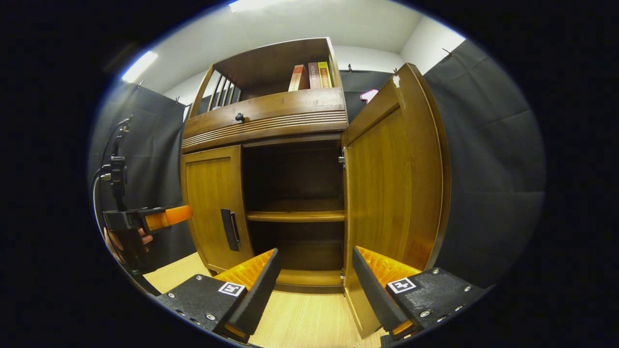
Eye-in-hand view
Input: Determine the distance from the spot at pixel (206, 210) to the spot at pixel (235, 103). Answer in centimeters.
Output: They're about 40.2 cm apart.
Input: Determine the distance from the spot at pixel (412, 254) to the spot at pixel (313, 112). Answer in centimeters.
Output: They're about 38.5 cm apart.
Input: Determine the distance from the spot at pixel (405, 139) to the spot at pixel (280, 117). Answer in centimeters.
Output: They're about 34.2 cm apart.
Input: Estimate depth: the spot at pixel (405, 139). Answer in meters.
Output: Depth: 0.109 m.
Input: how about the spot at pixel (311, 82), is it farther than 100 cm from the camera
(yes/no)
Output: no
